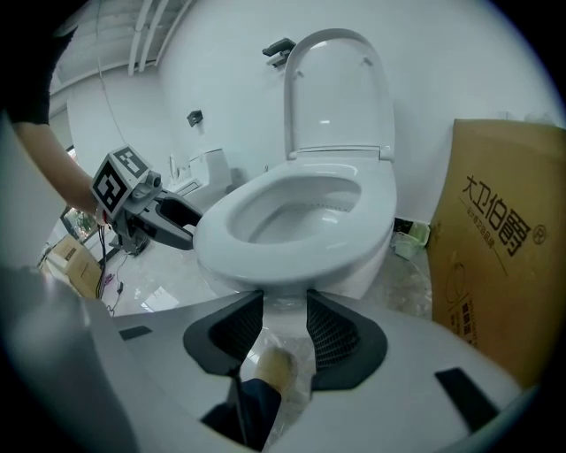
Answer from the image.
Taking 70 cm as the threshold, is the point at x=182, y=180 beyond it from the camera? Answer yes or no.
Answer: yes
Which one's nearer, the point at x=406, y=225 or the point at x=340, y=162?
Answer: the point at x=340, y=162
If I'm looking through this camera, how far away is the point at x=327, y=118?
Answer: 39.6 cm
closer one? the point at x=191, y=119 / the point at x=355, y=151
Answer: the point at x=355, y=151
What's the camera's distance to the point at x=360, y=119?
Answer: 34.0 cm
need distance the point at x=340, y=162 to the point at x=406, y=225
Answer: 63.8 cm
